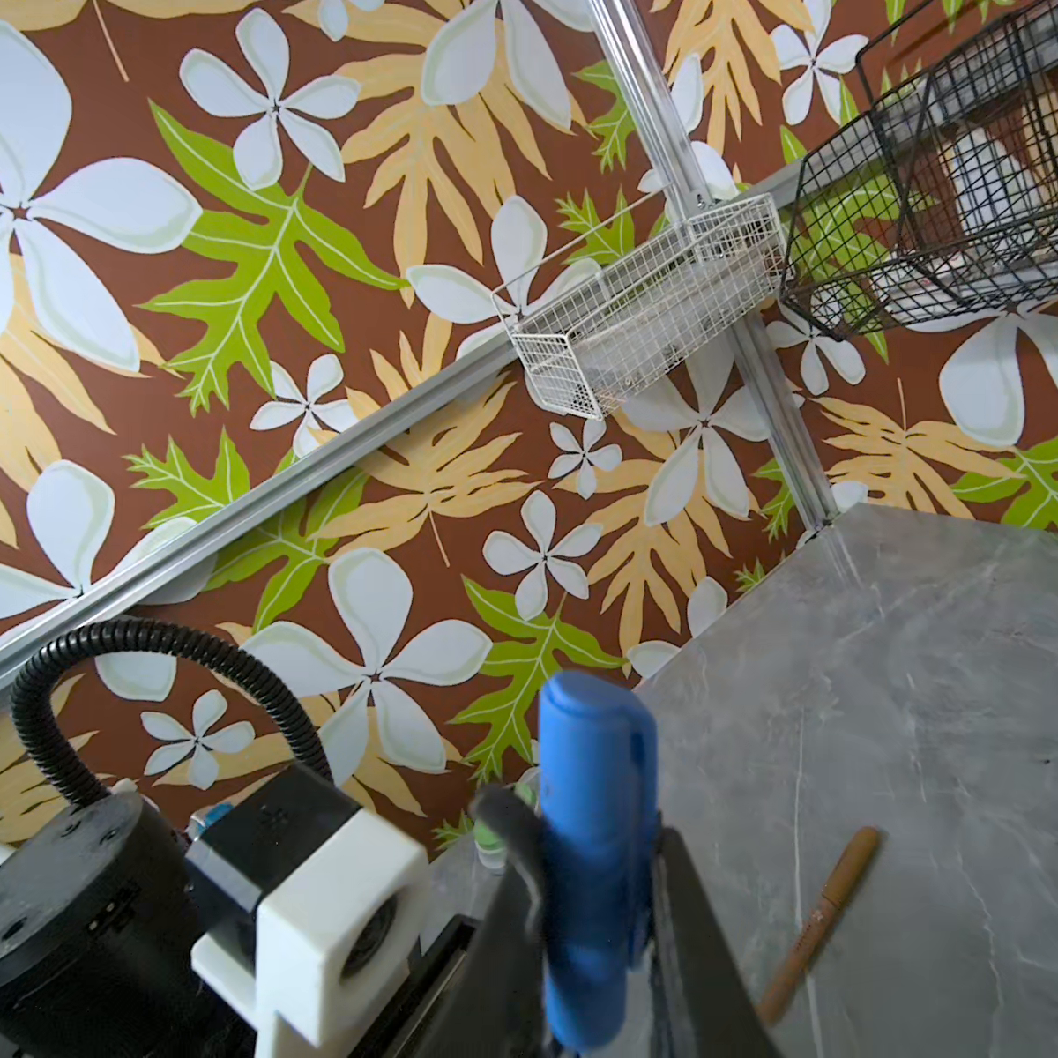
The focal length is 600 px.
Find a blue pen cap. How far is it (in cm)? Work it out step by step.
Position in the image: (592, 825)
Edge pixels: (545, 864), (650, 862)
Size in the image = √((650 − 545)² + (864 − 862)²) = 105 px
Actual size ≈ 1.5 cm
Distance = focal length × actual size / size in the image = 600 × 1.5 / 105 = 8.6 cm
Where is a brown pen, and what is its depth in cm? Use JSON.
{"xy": [821, 924], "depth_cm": 39.3}
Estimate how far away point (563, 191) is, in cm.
68.3
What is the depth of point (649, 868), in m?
0.084
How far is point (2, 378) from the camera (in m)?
0.517
